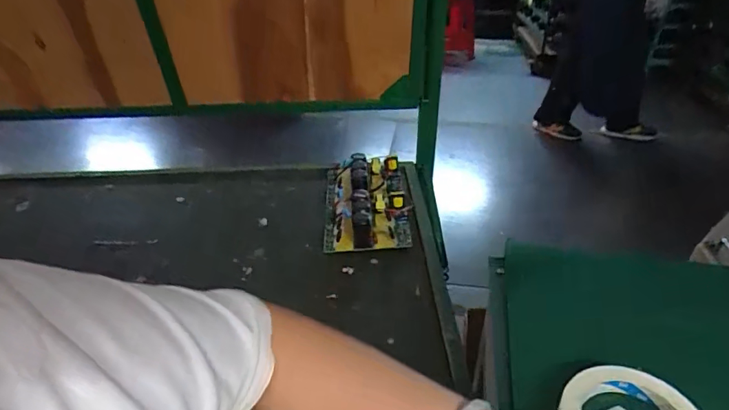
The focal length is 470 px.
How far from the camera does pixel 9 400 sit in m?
0.186

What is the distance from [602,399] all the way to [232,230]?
61.8 centimetres

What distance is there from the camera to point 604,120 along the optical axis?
2142 mm

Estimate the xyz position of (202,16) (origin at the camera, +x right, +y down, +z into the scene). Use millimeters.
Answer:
(-284, -331, 835)

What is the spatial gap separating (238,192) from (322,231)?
21.9 centimetres

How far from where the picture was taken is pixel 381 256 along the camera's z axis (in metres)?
0.735

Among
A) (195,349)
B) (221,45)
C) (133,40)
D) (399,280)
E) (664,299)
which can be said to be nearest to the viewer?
(195,349)

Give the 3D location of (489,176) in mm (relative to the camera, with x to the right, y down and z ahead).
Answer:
(545, -124, 2057)

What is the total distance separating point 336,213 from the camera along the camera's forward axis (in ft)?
2.615

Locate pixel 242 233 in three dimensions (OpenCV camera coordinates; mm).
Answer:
(-209, 49, 810)

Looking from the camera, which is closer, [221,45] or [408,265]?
[408,265]

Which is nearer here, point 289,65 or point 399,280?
point 399,280

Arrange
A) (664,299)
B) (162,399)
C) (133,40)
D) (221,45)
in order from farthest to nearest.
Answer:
(221,45) → (133,40) → (664,299) → (162,399)

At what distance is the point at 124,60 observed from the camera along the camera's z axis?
79.0 cm

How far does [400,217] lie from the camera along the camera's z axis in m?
0.782

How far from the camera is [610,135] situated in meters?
2.281

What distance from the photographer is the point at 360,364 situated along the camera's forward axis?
35.0 cm

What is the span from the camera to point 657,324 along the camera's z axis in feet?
1.670

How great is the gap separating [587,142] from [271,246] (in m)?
2.048

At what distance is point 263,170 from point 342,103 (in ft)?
0.685

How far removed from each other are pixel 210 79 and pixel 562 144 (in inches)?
79.58

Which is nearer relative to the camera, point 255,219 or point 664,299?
point 664,299

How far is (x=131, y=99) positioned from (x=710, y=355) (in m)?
0.921
